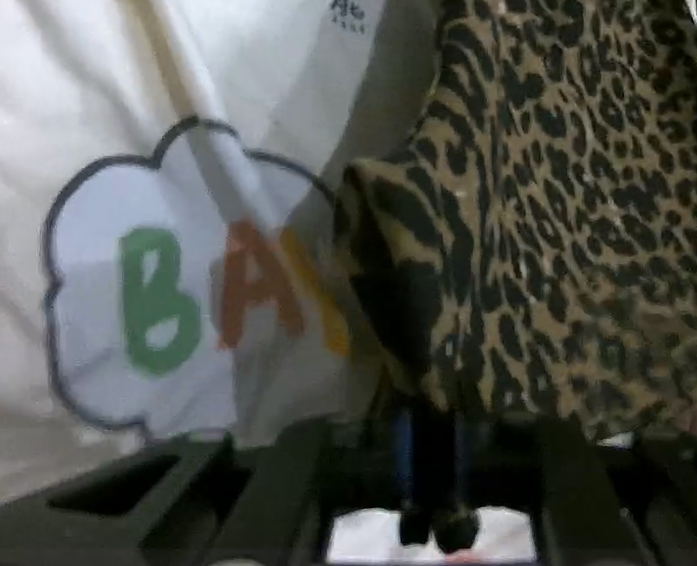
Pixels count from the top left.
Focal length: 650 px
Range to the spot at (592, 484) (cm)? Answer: 7.8 cm
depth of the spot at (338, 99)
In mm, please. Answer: 253 mm
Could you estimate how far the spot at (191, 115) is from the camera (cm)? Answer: 21.3 cm
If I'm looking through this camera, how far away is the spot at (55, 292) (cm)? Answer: 18.3 cm
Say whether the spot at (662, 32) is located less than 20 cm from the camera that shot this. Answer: no
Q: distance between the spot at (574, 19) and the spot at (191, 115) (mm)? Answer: 234 mm
